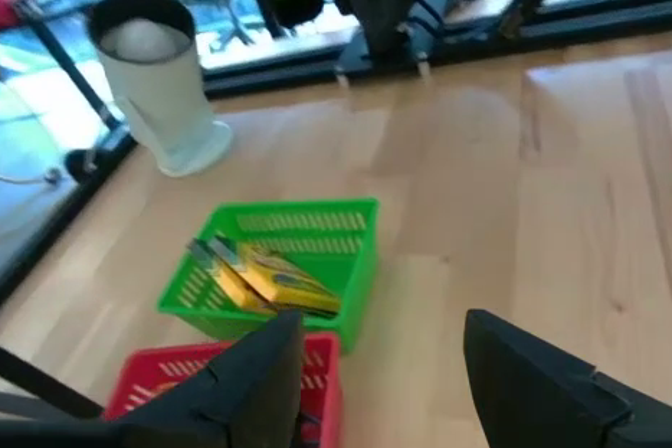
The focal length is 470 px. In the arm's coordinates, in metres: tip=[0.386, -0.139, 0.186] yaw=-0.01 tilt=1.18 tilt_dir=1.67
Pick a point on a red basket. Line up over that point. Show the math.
Red basket: at (157, 366)
Spot straight below the gripper: below the picture
Error right in the picture ≈ -0.177 m
Error up in the picture ≈ 0.108 m
Picture right, in the arm's axes = (cos(yaw), sin(yaw)) = (cos(-0.01), sin(-0.01)) = (1.000, -0.010)
Picture up, in the arm's axes = (-sin(yaw), cos(yaw)) = (0.010, 1.000)
Move = error right × picture right + error up × picture up = -0.177 × (1.000, -0.010) + 0.108 × (0.010, 1.000) = (-0.176, 0.110) m
Goal = tip + move = (0.386, -0.139) + (-0.176, 0.110) = (0.210, -0.029) m
Length of the move = √((-0.176)² + 0.110²) = 0.208 m
Lined up to begin with (within 0.02 m)? 0.208 ≥ 0.02, so no
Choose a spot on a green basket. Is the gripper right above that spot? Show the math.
Green basket: at (321, 231)
Spot straight below the gripper: below the picture
Error right in the picture ≈ -0.069 m
Error up in the picture ≈ 0.230 m
Picture right, in the arm's axes = (cos(yaw), sin(yaw)) = (cos(-0.01), sin(-0.01)) = (1.000, -0.010)
Picture up, in the arm's axes = (-sin(yaw), cos(yaw)) = (0.010, 1.000)
Move = error right × picture right + error up × picture up = -0.069 × (1.000, -0.010) + 0.230 × (0.010, 1.000) = (-0.067, 0.231) m
Goal = tip + move = (0.386, -0.139) + (-0.067, 0.231) = (0.319, 0.092) m
Length of the move = √((-0.067)² + 0.231²) = 0.241 m
Lined up (within 0.02 m)? 0.241 ≥ 0.02, so no
